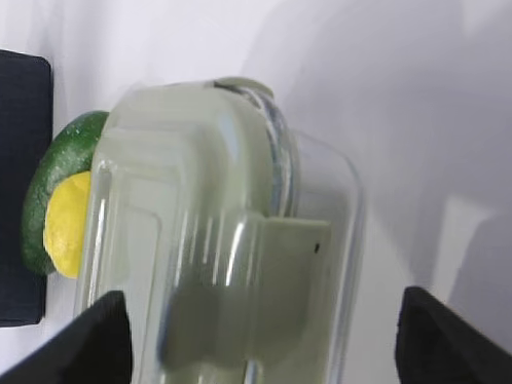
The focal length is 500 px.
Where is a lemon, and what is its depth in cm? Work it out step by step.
Pixel: (68, 204)
Edges: (59, 271), (70, 176)
Span in the image = sqrt((70 - 59)^2 + (271 - 176)^2) = 96 px
Real span ≈ 5.4 cm
Distance from the camera = focal length * real span / span in the image = 500 * 5.4 / 96 = 28.1 cm
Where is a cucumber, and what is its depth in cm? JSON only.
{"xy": [70, 153], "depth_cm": 29.1}
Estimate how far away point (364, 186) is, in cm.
16.2
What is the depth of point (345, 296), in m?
0.17
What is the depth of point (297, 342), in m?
0.12
